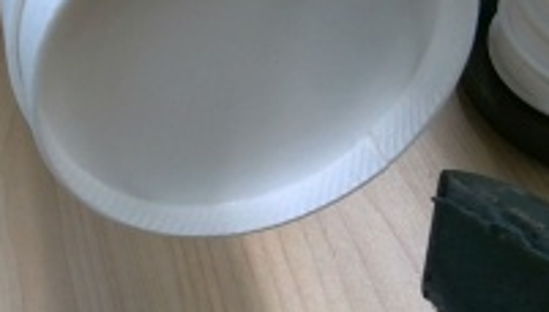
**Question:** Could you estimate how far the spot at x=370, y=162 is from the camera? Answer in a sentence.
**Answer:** The range from the camera to the spot at x=370, y=162 is 11.7 centimetres.

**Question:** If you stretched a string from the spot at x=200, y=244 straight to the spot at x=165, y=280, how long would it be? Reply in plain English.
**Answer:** Straight-line distance, the spot at x=200, y=244 to the spot at x=165, y=280: 1.8 centimetres.

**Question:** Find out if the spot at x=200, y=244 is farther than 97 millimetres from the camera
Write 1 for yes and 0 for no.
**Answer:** 1

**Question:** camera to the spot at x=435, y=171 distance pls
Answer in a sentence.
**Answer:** Measured from the camera, the spot at x=435, y=171 is 23.0 centimetres away.

